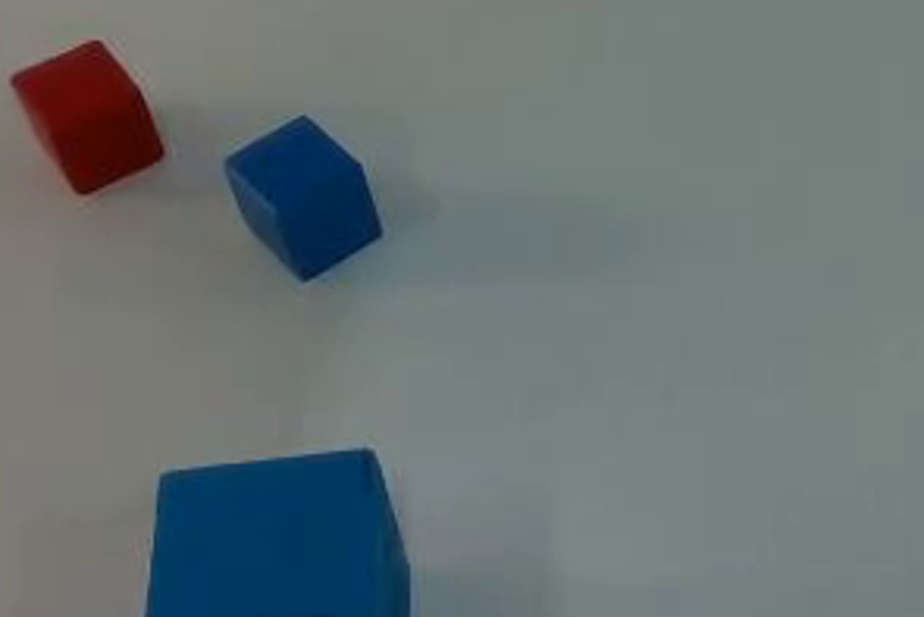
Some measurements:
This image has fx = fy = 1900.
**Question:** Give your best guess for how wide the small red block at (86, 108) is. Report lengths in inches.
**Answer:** around 1.3 inches

